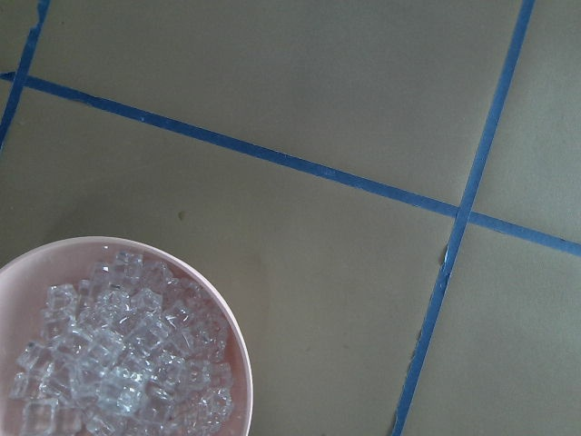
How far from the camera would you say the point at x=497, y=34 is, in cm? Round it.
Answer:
approx. 36 cm
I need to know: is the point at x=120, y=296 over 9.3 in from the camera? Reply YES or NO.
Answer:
YES
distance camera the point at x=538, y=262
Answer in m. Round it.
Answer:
approx. 0.36 m
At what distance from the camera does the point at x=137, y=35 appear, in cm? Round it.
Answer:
approx. 37 cm
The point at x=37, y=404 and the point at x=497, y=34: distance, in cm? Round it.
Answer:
approx. 48 cm
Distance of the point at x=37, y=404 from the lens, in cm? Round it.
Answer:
approx. 32 cm
